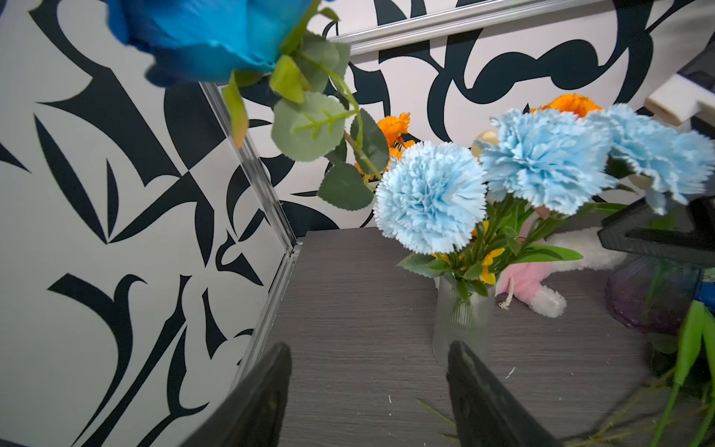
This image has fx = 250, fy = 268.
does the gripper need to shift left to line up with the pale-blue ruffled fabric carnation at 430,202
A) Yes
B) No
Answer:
B
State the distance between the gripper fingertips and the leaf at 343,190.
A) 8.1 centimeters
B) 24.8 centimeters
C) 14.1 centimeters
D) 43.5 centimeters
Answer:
A
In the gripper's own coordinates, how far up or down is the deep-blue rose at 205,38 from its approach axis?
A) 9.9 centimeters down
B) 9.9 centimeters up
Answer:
B
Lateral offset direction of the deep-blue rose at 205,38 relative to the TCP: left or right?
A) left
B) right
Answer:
A
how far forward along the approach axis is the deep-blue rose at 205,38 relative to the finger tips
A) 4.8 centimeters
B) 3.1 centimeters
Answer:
B
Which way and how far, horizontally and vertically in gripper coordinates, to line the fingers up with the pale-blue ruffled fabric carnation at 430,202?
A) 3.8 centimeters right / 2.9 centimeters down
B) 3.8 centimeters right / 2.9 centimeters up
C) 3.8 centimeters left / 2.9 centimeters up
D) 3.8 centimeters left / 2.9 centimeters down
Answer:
B
